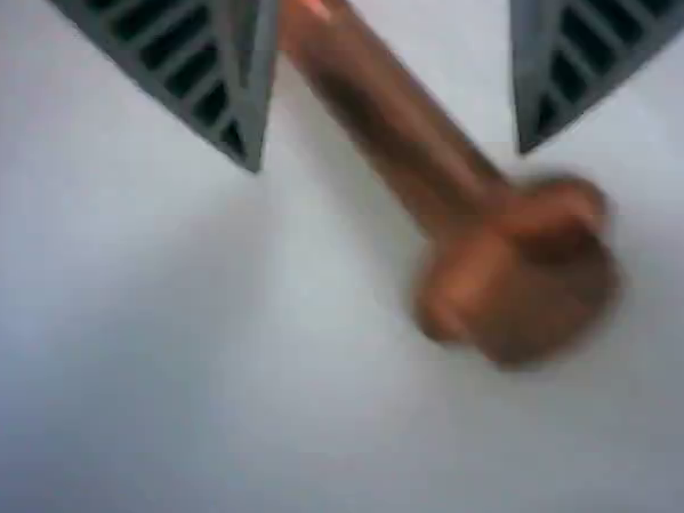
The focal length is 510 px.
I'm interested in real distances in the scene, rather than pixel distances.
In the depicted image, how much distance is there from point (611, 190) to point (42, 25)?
149 mm

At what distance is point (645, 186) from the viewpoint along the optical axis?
0.139m

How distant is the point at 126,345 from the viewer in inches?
6.18

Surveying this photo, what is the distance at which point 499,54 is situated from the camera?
0.408 feet

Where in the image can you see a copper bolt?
[507,269]

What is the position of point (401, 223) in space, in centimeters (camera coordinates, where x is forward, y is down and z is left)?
(14.2, -0.9, -1.6)

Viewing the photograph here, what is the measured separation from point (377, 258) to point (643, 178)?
7.4 cm

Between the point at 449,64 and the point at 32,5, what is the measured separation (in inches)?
3.94

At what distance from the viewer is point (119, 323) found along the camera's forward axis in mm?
154

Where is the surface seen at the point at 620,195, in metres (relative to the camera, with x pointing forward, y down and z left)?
(0.140, -0.016, -0.075)

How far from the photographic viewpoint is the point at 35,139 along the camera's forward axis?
13.2 cm

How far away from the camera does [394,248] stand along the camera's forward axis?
0.145m

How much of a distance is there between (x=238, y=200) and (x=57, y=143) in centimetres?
4.8

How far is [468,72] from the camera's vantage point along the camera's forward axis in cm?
12.6

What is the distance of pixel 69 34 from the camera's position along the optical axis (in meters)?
0.123
